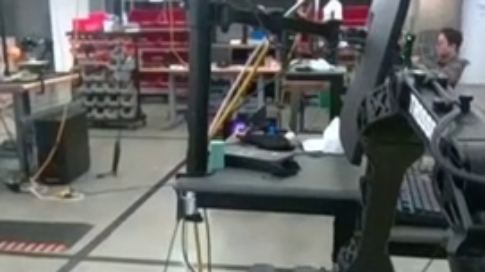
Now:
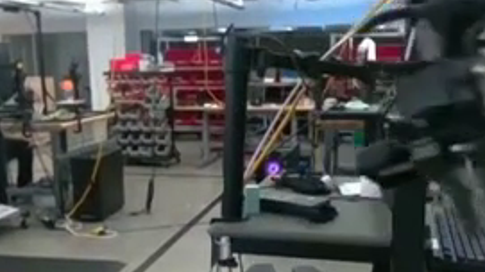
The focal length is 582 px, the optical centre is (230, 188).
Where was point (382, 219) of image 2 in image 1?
[345, 174]
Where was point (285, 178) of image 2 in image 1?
[249, 135]
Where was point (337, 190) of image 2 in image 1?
[300, 146]
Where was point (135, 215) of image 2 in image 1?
[101, 177]
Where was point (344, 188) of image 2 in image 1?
[307, 145]
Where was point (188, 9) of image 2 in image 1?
out of view
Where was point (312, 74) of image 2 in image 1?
[276, 29]
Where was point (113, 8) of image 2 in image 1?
out of view
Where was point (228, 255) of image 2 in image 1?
[193, 210]
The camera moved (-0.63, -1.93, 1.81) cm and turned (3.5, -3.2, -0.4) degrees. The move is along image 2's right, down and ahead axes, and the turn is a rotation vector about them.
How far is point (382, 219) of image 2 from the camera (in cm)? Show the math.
Match in image 1: (345, 174)
Lens distortion: small
Without the rotation = (345, 174) rotated by (-3.5, 3.2, 0.4) degrees = (379, 211)
Parallax in y = 211 - 219 = -8 px, too small to triangulate
Depth by eye ≈ 127.9 cm
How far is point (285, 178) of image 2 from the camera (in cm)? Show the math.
Match in image 1: (249, 135)
Lens distortion: small
Without the rotation = (249, 135) rotated by (-3.5, 3.2, 0.4) degrees = (282, 171)
Parallax in y = 171 - 178 = -7 px, too small to triangulate
Depth by eye ≈ 143.6 cm
